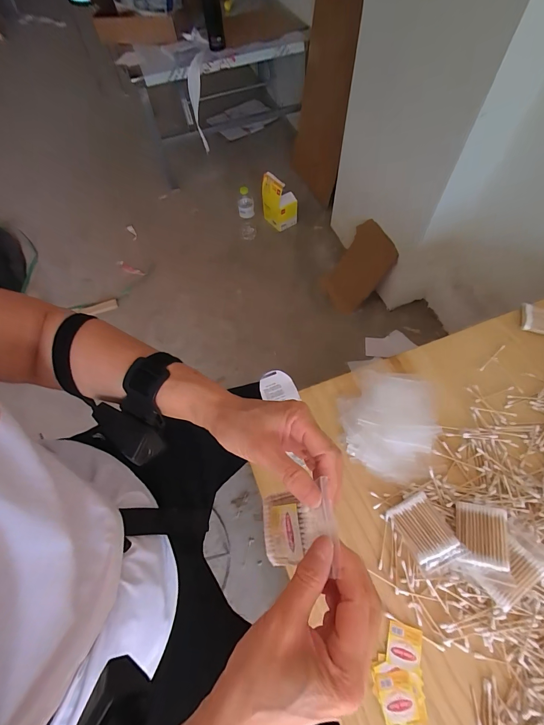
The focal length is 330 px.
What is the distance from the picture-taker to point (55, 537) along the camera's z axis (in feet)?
0.83

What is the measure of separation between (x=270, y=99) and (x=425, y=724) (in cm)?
203.6

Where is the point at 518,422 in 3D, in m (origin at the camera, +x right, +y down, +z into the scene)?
(0.378, 0.091, 0.509)

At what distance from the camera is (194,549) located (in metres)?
0.46

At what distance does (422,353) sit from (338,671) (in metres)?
0.48

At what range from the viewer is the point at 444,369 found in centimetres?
55.2

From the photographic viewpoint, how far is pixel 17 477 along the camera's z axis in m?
0.23

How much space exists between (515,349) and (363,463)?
0.34 m

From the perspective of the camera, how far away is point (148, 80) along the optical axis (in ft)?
4.36

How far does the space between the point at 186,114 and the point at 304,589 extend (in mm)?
1717

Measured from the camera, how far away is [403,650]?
15.48 inches

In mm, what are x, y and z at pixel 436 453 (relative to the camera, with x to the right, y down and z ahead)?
(245, 135, 495)

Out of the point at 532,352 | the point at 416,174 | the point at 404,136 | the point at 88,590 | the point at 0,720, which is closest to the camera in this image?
the point at 0,720

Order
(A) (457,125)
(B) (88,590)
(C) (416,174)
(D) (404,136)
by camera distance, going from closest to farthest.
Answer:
(B) (88,590)
(A) (457,125)
(D) (404,136)
(C) (416,174)

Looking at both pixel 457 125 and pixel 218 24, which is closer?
pixel 457 125

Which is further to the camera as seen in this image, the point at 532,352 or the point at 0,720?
the point at 532,352

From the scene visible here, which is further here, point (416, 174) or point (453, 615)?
point (416, 174)

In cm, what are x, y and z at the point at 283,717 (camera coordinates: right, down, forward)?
(0.6, 19.8, 18.5)

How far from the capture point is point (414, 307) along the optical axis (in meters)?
1.14

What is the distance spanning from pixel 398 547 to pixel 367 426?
16.3 centimetres

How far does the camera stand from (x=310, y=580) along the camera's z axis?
21.9 centimetres

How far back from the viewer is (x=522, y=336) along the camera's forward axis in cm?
57.4

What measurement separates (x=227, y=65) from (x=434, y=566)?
1621 millimetres
